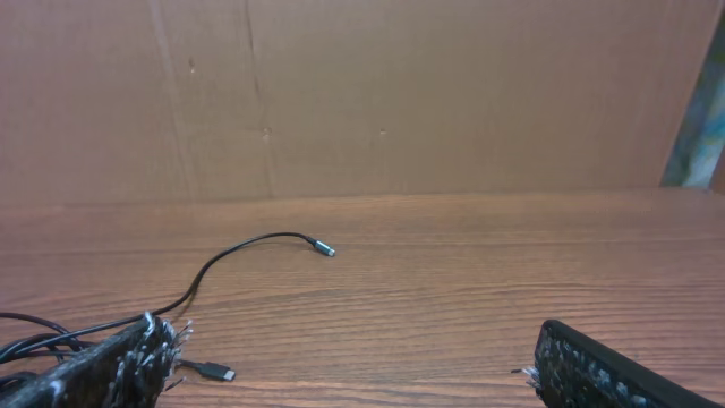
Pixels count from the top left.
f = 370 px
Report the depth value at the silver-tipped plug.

Maybe 472 mm.

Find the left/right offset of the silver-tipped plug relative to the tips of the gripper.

Roughly 45 mm left.

